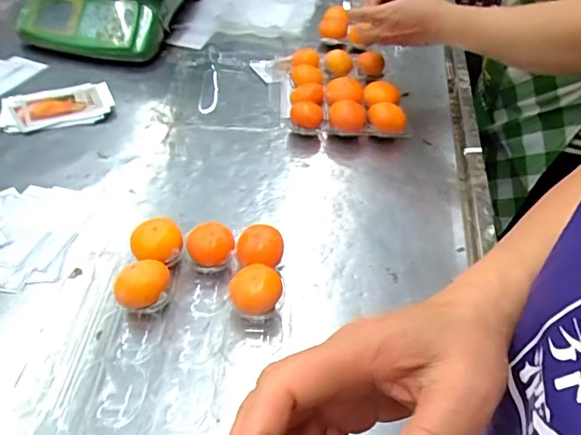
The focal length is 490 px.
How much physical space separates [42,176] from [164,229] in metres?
0.228

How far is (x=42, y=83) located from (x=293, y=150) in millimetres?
463

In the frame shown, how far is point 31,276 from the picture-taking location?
0.487m

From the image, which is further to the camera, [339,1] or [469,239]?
[339,1]

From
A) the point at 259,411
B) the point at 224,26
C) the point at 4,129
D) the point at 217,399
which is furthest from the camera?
the point at 224,26

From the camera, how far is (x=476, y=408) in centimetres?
19.5

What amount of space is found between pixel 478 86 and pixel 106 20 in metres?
0.644

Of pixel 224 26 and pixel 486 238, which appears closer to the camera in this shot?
pixel 486 238

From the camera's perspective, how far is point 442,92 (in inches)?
31.13

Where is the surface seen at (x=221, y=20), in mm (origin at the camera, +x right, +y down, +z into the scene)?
(-124, -357, 884)

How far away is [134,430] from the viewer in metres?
0.384

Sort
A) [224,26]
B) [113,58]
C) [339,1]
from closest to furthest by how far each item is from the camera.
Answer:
1. [113,58]
2. [224,26]
3. [339,1]

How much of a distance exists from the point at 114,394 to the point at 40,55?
2.125ft

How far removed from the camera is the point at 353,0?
105.5 centimetres

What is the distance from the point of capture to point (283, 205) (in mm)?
579

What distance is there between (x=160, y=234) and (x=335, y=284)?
0.598 feet

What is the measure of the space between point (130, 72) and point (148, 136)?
182mm

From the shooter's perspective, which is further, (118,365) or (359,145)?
(359,145)

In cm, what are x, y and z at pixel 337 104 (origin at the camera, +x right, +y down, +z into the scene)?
(6.6, -15.8, 68.2)

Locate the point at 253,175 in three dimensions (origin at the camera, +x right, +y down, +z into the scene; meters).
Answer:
(-0.047, -0.054, 0.624)

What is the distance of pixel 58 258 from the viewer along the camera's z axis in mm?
505

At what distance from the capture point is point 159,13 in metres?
0.824

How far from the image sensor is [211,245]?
1.574ft
